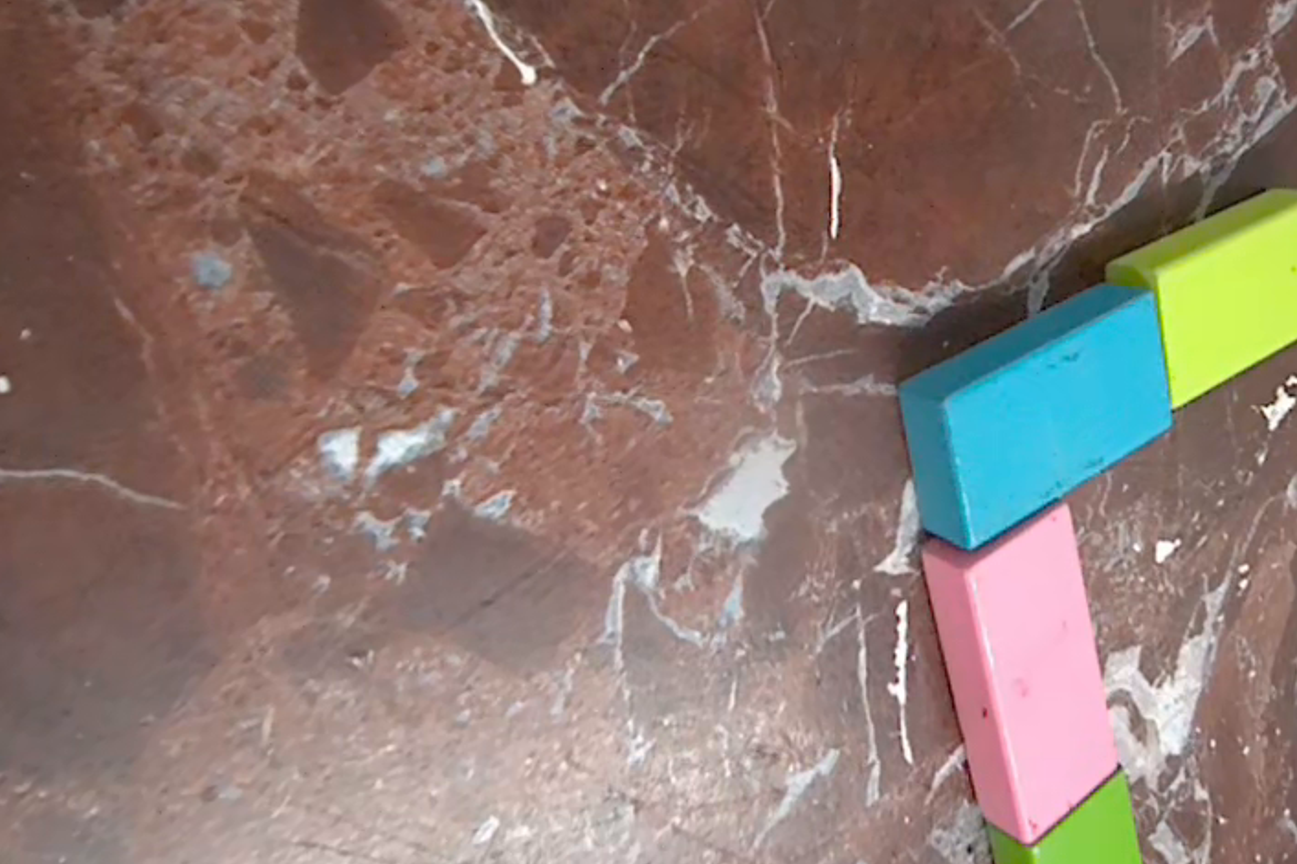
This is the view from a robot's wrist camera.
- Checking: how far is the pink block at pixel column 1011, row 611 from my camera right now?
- I'd say 241 mm.
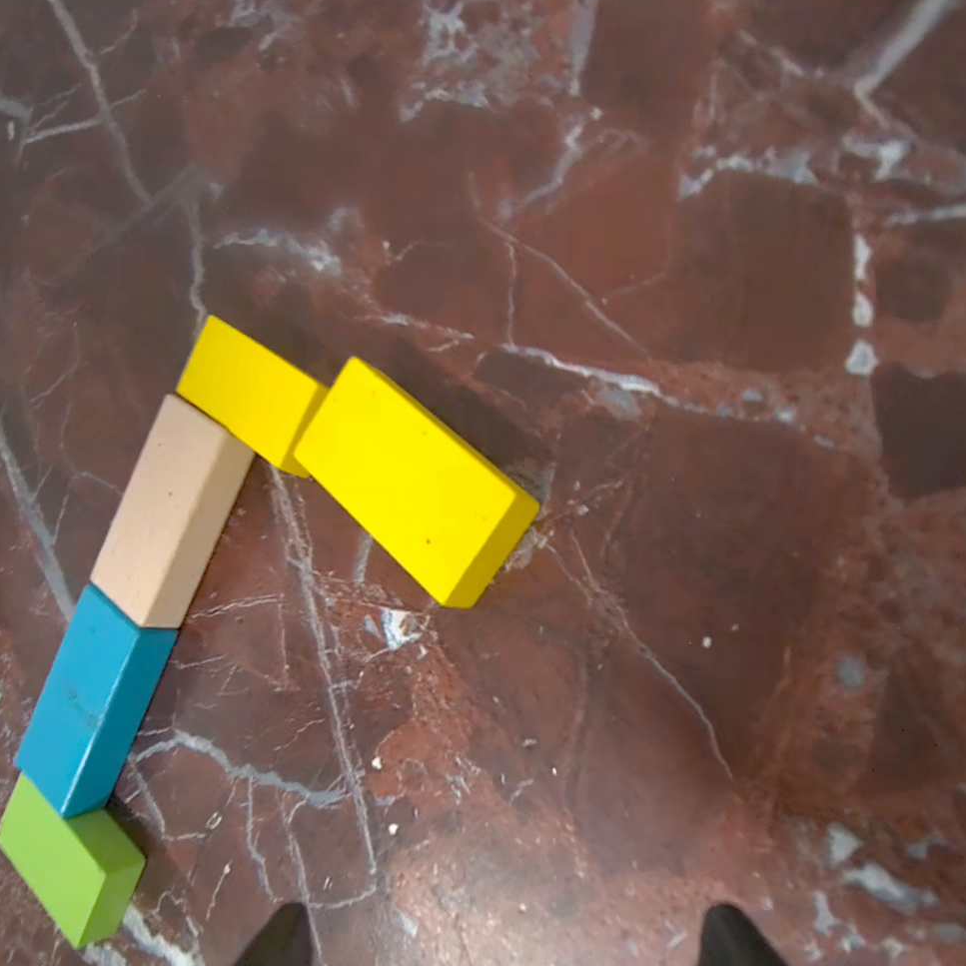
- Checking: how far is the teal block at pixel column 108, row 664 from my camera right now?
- I'd say 199 mm.
